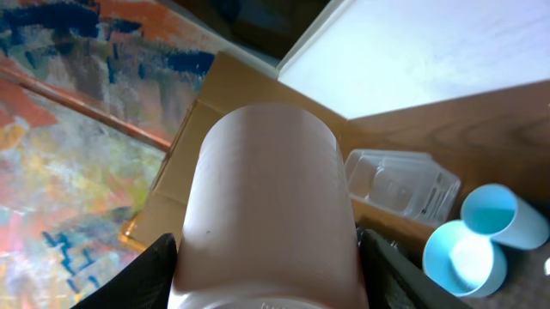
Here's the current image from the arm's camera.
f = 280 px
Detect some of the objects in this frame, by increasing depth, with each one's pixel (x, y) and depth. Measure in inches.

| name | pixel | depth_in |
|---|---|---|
| light blue cup | [493, 211] | 16.7 |
| light blue cup | [464, 263] | 18.5 |
| clear plastic container | [406, 184] | 27.2 |
| colorful abstract painting | [70, 180] | 39.1 |
| colorful abstract painting | [141, 63] | 40.6 |
| cardboard box | [229, 85] | 43.2 |

